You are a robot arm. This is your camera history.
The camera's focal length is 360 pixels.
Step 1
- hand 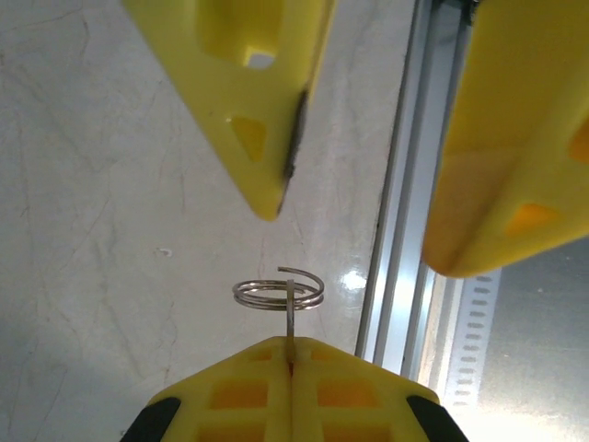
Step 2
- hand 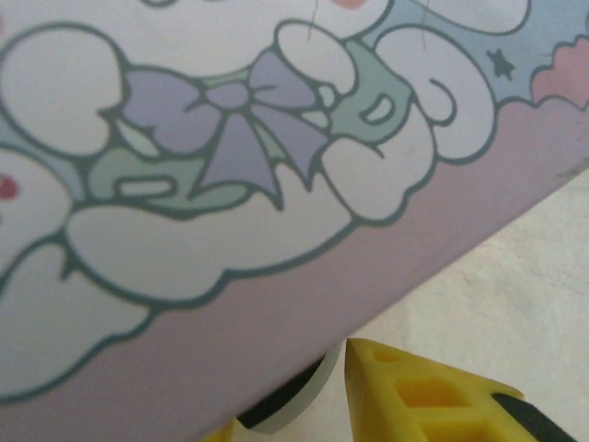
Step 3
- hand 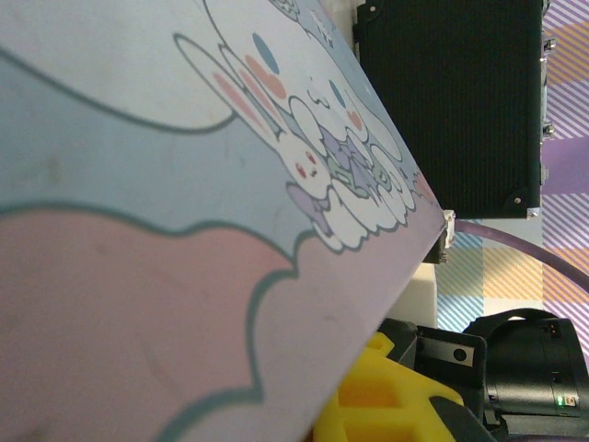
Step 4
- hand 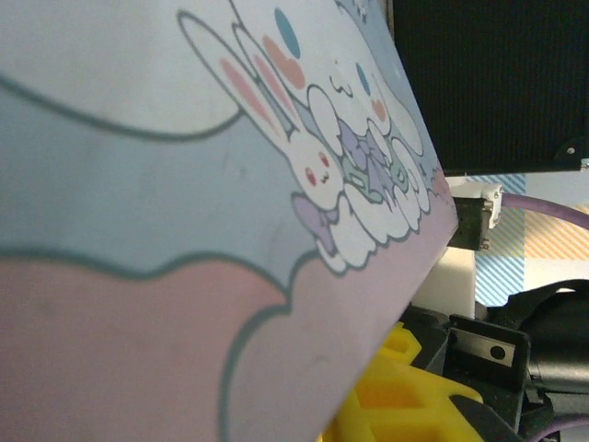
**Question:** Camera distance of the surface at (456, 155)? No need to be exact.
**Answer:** 17in

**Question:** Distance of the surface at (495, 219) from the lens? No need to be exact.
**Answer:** 7in

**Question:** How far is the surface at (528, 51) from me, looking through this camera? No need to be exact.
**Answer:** 15in

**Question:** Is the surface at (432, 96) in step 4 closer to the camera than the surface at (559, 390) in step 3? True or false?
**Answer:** false

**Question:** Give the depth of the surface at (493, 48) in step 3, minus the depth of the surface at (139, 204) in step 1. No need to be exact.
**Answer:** 6in

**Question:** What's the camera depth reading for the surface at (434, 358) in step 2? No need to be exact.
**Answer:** 5in

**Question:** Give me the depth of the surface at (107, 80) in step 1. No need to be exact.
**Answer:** 10in

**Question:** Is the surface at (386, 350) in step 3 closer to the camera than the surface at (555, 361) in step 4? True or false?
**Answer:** true

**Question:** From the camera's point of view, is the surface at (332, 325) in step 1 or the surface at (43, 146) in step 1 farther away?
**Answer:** the surface at (332, 325) in step 1

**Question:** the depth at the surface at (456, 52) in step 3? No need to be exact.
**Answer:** 17in

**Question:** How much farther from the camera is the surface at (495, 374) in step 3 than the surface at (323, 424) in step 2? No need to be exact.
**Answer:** 4in

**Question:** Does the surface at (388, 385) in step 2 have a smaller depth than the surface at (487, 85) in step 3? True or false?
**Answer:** true

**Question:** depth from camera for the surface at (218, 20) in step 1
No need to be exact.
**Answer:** 2in

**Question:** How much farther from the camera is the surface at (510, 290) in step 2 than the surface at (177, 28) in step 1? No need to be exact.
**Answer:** 4in

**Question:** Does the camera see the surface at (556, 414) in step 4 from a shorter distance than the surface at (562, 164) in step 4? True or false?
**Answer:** true

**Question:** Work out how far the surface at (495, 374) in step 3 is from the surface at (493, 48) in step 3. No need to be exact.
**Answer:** 15in

